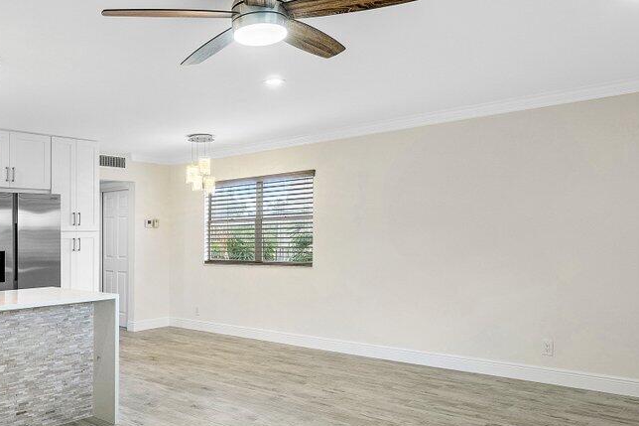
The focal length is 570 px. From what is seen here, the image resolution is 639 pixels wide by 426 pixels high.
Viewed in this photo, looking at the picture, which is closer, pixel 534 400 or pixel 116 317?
pixel 116 317

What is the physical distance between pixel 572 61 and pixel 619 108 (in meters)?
1.04

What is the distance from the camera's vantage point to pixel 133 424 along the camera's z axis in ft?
12.4

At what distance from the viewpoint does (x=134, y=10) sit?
234 cm

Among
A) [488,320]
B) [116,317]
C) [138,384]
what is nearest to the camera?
[116,317]

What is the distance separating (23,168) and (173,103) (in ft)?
7.14

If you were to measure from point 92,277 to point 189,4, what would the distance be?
15.2 feet

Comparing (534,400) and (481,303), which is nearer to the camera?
(534,400)

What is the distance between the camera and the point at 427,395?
4889 mm

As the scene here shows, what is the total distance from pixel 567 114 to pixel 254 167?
3.61 metres

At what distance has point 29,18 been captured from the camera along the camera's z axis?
2.92 meters

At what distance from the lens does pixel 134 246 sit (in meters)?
7.74

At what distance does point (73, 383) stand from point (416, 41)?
328 centimetres

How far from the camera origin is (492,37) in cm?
376

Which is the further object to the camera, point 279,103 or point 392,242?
point 392,242

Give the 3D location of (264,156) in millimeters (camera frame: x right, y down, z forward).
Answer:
(-751, -729, 7348)

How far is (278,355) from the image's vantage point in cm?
628

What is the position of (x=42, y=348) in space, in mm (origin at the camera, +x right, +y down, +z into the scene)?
(-1919, 935, 3617)

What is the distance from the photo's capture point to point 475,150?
5.80 metres

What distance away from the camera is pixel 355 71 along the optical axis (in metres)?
4.28

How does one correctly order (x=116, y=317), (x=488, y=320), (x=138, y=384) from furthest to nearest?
1. (x=488, y=320)
2. (x=138, y=384)
3. (x=116, y=317)

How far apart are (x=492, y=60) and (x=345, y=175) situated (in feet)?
8.55

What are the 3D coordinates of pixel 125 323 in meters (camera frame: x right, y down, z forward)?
(-2.84, 1.61, 7.83)
